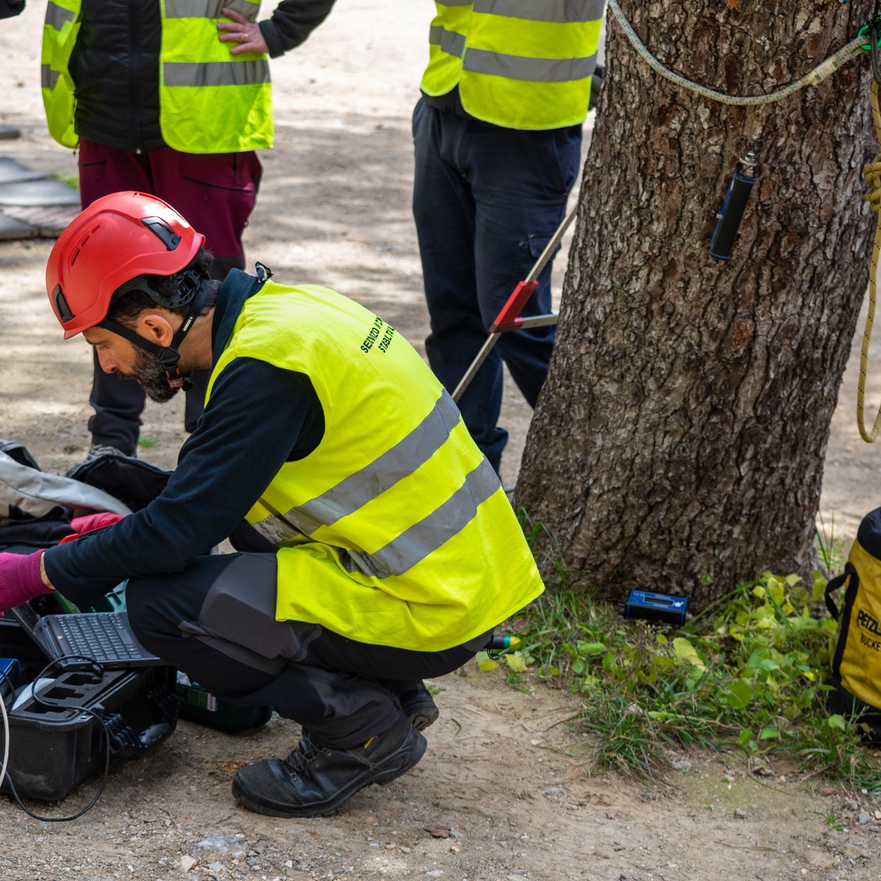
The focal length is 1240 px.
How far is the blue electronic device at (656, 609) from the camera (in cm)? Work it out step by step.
Endpoints: (625, 604), (686, 614)
True span ≈ 17.6 cm
Span in pixels = √((686 − 625)² + (614 − 604)²) = 62 px
Distance from the camera = focal length × true span / span in pixels = 1240 × 17.6 / 62 = 352.0 cm
